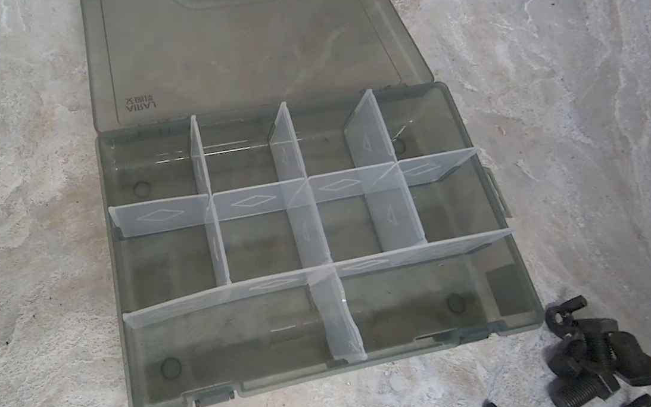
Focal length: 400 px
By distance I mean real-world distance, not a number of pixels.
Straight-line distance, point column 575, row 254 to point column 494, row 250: 10.7 centimetres.
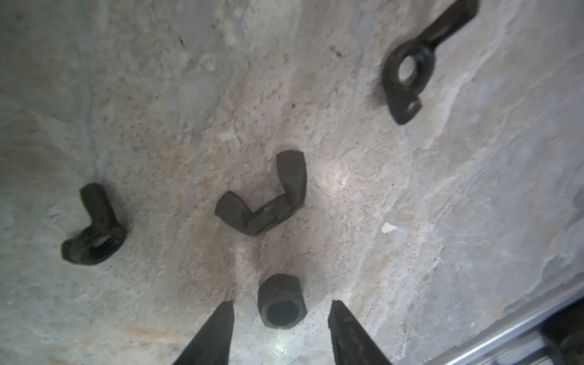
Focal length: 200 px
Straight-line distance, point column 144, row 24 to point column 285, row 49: 4.3 centimetres.
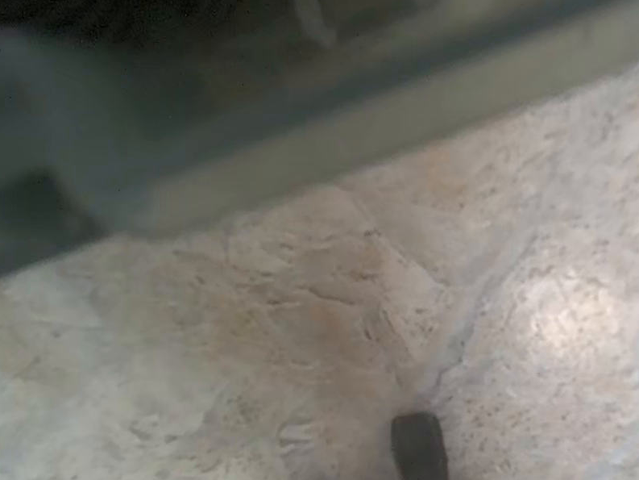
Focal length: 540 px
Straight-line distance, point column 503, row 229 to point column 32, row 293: 6.9 centimetres.
